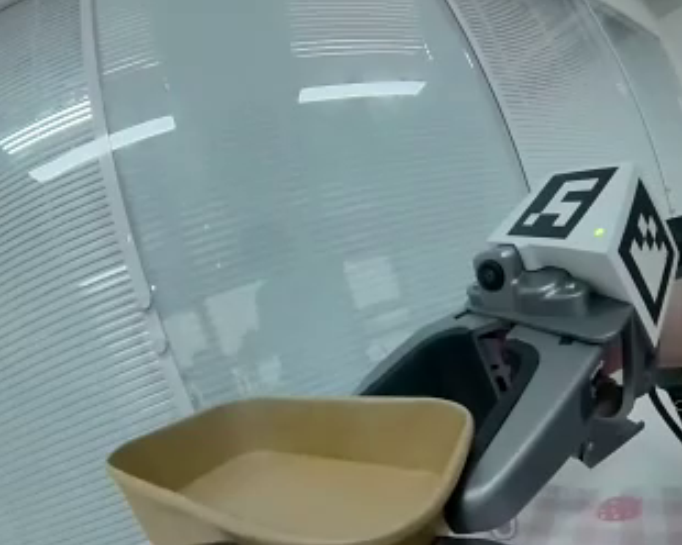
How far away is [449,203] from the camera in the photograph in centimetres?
90.7

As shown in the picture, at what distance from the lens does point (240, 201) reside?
29.76 inches

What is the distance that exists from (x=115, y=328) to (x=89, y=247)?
19.2 centimetres

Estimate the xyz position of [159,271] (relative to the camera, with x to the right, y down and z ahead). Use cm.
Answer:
(-38.6, -1.9, 68.1)

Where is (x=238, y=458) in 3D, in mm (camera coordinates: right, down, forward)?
(-67, 114, 182)

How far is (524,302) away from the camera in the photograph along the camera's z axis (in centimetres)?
16.1

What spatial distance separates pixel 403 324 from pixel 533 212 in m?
0.65

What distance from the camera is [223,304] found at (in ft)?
2.31

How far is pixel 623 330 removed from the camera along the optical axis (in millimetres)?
117

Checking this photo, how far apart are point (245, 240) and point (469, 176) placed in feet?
2.08

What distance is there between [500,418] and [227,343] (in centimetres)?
66.5

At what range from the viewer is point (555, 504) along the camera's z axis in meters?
0.23

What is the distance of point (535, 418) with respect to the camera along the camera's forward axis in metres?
0.10

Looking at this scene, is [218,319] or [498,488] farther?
[218,319]

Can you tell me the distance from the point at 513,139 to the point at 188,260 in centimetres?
100.3

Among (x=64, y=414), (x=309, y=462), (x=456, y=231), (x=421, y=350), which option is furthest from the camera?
(x=456, y=231)

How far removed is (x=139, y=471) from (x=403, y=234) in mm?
797

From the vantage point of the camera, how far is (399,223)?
85.3cm

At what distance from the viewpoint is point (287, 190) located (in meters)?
0.79

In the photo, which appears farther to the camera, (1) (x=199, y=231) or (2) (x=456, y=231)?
(2) (x=456, y=231)

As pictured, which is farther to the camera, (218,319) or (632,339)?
(218,319)

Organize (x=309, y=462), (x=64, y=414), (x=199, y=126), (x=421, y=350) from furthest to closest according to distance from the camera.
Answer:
(x=199, y=126) → (x=64, y=414) → (x=421, y=350) → (x=309, y=462)

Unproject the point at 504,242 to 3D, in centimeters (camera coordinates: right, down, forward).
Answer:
(9.4, -2.1, 18.8)
